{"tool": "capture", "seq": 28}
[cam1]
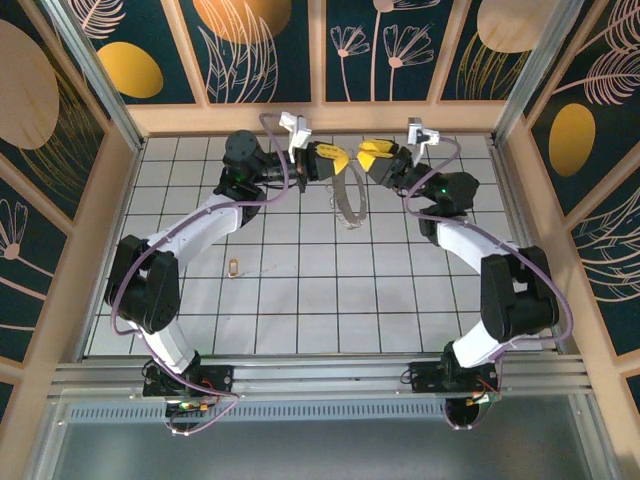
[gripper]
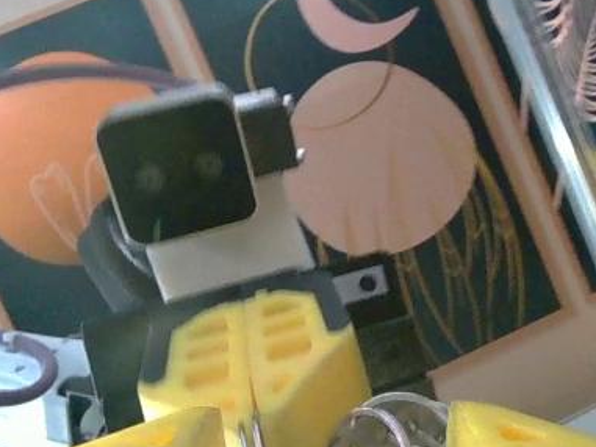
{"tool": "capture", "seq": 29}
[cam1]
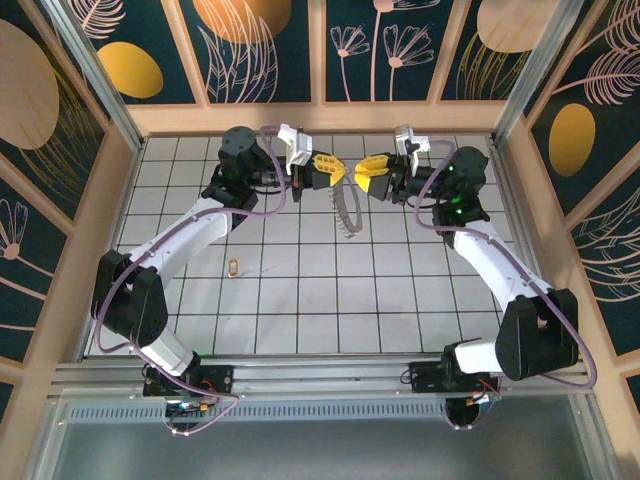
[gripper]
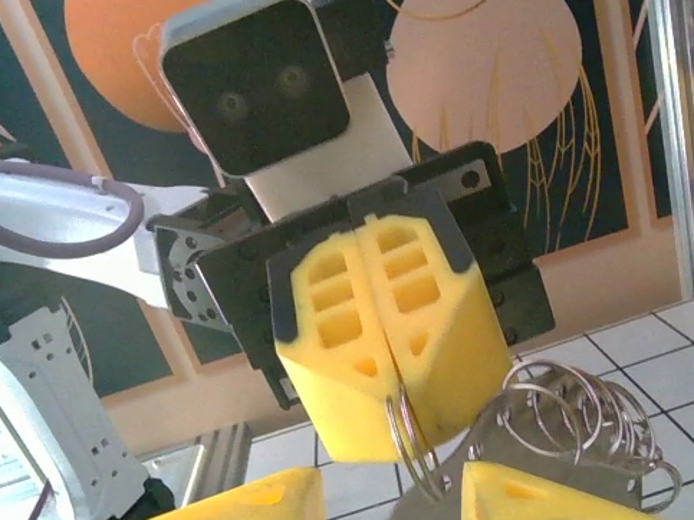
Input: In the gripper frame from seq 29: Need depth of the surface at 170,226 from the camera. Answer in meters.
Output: About 0.294 m.
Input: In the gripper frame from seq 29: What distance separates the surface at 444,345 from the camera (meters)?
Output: About 0.114 m.
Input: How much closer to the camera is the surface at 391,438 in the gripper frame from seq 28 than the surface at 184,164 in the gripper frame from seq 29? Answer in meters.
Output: 0.612 m.
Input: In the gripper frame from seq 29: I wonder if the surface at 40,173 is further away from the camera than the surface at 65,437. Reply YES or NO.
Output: NO.
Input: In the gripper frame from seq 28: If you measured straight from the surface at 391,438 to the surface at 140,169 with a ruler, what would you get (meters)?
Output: About 0.103 m.
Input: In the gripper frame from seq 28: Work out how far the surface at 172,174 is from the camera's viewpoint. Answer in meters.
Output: About 0.186 m.
